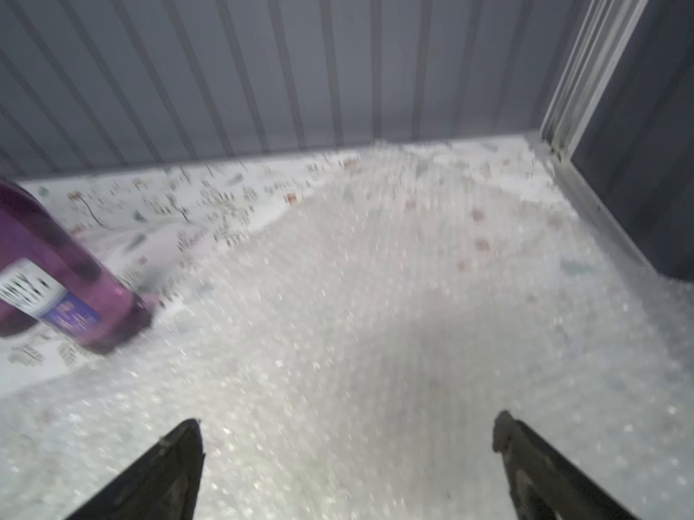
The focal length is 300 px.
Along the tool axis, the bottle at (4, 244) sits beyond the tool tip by 3.6 inches.
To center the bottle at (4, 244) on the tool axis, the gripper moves 7.7 inches left and 0.9 inches up.
